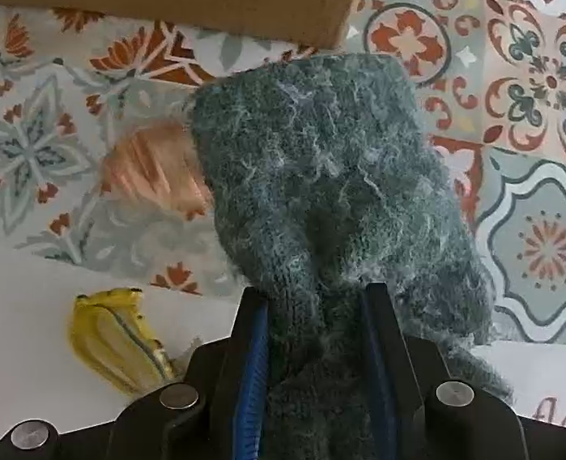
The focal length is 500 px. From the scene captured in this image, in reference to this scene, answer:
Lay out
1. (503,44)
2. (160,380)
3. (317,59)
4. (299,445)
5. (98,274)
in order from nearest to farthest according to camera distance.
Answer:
(299,445) < (317,59) < (160,380) < (98,274) < (503,44)

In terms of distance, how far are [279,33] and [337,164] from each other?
13.8cm

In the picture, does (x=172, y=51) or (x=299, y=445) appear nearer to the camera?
(x=299, y=445)

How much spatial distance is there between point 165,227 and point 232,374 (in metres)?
0.15

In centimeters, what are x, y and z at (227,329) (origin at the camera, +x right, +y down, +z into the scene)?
(-2.6, 4.6, 22.8)

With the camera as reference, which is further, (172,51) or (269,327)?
(172,51)

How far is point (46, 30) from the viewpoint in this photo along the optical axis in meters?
0.24

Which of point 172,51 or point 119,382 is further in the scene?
point 172,51

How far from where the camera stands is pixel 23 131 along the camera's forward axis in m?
0.24

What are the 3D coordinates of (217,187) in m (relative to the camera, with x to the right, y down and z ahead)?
(-0.017, -0.011, 0.126)

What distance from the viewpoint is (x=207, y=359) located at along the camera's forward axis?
0.315ft

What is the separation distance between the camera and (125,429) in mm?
73

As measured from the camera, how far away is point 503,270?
0.24 m

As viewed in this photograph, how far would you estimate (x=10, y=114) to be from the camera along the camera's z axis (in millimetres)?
237

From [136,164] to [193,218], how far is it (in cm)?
3.8

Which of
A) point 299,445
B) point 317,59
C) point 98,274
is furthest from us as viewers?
point 98,274

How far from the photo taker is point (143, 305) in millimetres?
227

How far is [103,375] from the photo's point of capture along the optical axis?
210 millimetres

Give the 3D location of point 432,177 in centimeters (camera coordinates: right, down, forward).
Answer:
(4.0, -1.4, 13.0)

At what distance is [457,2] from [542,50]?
0.196 ft

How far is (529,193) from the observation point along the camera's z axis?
24.3cm

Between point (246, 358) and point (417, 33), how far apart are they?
0.22 meters

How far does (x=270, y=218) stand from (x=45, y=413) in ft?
0.58
